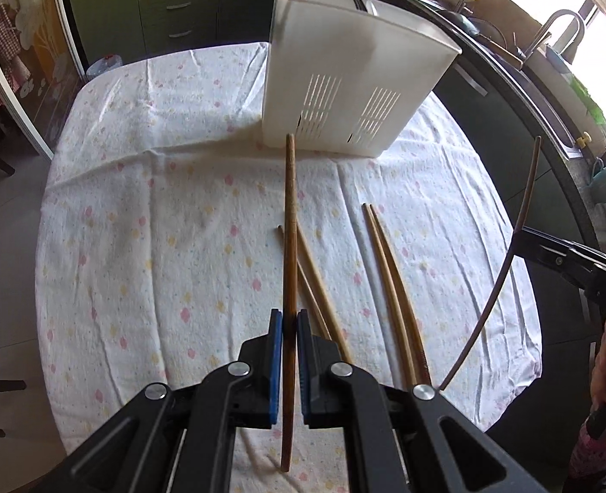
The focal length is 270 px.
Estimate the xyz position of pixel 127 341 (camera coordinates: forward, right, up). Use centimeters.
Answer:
(16.4, -13.7, -7.4)

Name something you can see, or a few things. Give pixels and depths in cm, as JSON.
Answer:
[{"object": "caddy", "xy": [345, 79], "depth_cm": 17.4}, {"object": "desk", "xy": [160, 229], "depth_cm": 20.2}]

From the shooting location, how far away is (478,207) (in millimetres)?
297

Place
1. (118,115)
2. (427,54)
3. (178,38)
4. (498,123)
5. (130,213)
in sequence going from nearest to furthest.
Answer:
(427,54) < (130,213) < (118,115) < (498,123) < (178,38)

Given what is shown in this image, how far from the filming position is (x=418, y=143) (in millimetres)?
305

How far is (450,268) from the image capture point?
0.827 ft

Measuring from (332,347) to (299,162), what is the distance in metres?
0.20

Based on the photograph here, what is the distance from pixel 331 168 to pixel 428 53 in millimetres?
145

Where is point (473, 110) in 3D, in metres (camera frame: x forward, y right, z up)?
(0.522, 0.452, 0.356)

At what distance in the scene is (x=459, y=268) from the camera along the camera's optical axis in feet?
0.84

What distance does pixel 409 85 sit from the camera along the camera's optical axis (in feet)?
0.58

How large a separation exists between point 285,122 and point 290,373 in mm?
201

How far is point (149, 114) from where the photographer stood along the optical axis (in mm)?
241

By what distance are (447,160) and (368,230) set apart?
7.18 inches

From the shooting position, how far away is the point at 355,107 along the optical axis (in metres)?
0.20

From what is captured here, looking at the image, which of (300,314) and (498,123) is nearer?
(300,314)

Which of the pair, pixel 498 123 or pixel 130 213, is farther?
pixel 498 123

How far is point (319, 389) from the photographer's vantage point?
0.243ft
